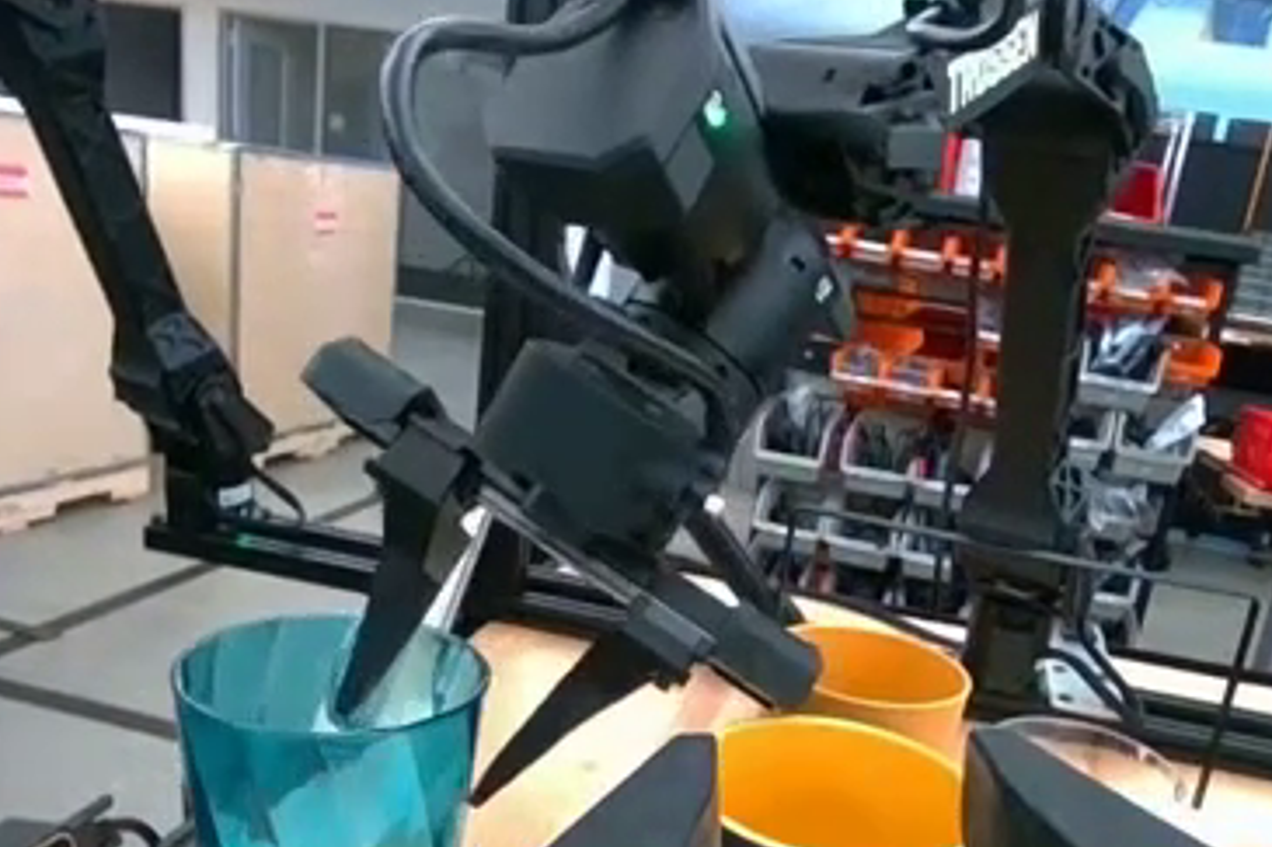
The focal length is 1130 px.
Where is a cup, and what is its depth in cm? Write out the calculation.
Pixel: (325, 799)
Edge pixels: (197, 824), (463, 795)
Apparent size = sqrt((463 - 197)**2 + (824 - 795)**2) = 268 px
Actual size ~ 7.0 cm
Depth = focal length * actual size / apparent size = 1130 * 7.0 / 268 = 29.5 cm
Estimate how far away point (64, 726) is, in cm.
218.5
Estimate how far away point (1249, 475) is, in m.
2.267
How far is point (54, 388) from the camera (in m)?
3.073
